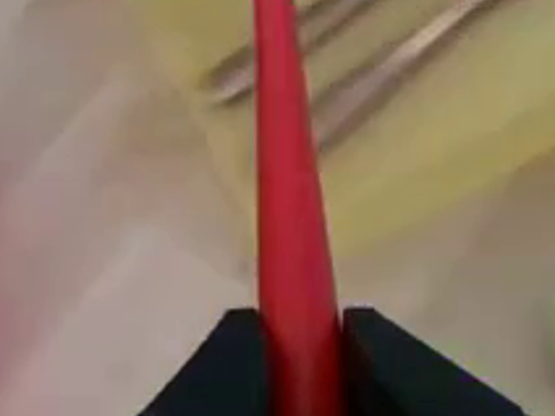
**Could you estimate how far the red spatula at pixel (276,160) is from the camera?
A: 10.6 cm B: 29.7 cm C: 17.7 cm D: 49.7 cm**
A

**The surface at (323,45) from the red spatula at pixel (276,160), distance?
A: 44.7 cm B: 22.0 cm C: 5.3 cm D: 10.8 cm**
B

**What is the distance between the camera and the surface at (134,192)?
A: 18.1 cm B: 29.8 cm C: 11.0 cm**
B

**checking depth order, the surface at (231,409) or the surface at (323,45) nearer the camera?
A: the surface at (323,45) B: the surface at (231,409)**
B

**Estimate the camera's range to the surface at (35,92).
A: 31.5 cm B: 47.7 cm**
A

